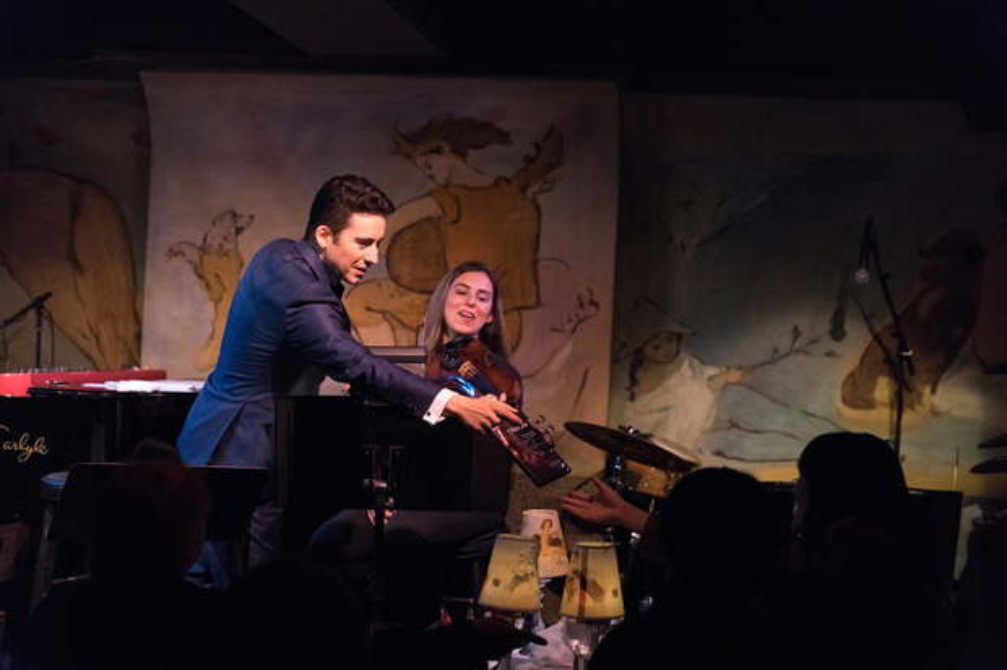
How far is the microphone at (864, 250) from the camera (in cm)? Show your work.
Edges: (872, 218), (861, 284)
Real size across the line of sight ≈ 37.9 cm
Size in the image = sqrt((872 - 861)^2 + (284 - 218)^2) = 67 px
Focal length ≈ 1060 px
Distance = focal length * real size / size in the image = 1060 * 37.9 / 67 = 599.6 cm
